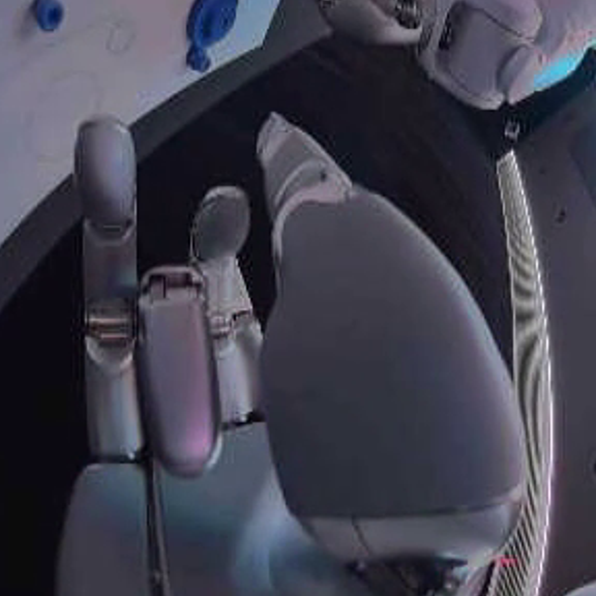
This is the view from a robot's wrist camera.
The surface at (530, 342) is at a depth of 1.215m.
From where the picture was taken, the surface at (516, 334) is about 1.301m away.
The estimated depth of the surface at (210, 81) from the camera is 0.313m.
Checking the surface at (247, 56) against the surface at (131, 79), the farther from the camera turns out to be the surface at (247, 56).
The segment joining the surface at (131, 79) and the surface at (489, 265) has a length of 1.879m.
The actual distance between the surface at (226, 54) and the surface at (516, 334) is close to 1.724m.
